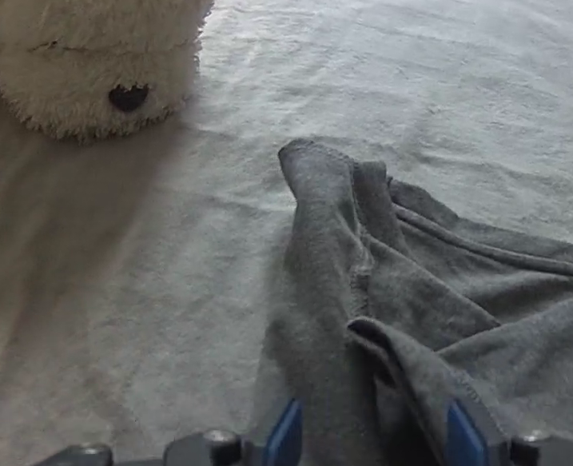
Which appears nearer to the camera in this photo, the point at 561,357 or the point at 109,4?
the point at 561,357

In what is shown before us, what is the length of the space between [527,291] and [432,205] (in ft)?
0.21

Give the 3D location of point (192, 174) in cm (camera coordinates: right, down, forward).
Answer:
(-4.7, -2.9, 29.3)

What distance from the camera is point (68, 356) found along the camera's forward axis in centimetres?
20.7

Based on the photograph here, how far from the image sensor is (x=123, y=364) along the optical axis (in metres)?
0.21

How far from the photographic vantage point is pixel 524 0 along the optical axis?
2.035 feet

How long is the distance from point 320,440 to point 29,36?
0.773 ft

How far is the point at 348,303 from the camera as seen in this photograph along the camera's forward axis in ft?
0.69

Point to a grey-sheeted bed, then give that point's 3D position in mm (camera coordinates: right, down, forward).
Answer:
(459,25), at (153, -192, 506)

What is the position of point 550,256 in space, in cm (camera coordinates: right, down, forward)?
(13.4, 1.1, 28.4)

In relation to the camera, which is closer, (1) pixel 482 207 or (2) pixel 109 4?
(2) pixel 109 4

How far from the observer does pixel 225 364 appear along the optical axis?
21.6 cm

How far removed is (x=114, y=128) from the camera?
302 millimetres

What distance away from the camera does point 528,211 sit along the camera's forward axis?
31.4cm

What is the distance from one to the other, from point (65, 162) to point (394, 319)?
0.579 feet

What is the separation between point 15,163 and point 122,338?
0.407ft

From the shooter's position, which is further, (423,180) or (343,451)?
(423,180)

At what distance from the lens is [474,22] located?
1.702 feet
